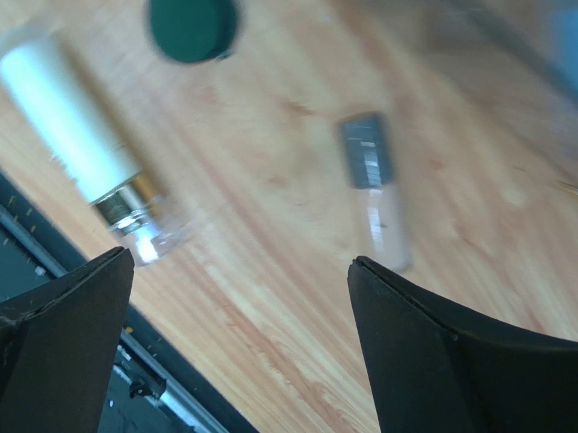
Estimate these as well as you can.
The flat dark-green compact sits toward which compass direction, west or east, if this photo was taken with the camera level and looking north?
A) east
B) west
B
From the wrist camera's view, if the gripper slides right, is it moving away from or toward the beige tube?
A) away from
B) toward
B
Which of the cream bottle seen at <64, 117> or the flat dark-green compact would come nearer the other if slid rightward in the camera's view?
A) the flat dark-green compact
B) the cream bottle
B
If a cover slid in from the right edge of the image, would the cream bottle seen at <64, 117> be hidden after or before the beige tube?
A) before
B) after
B
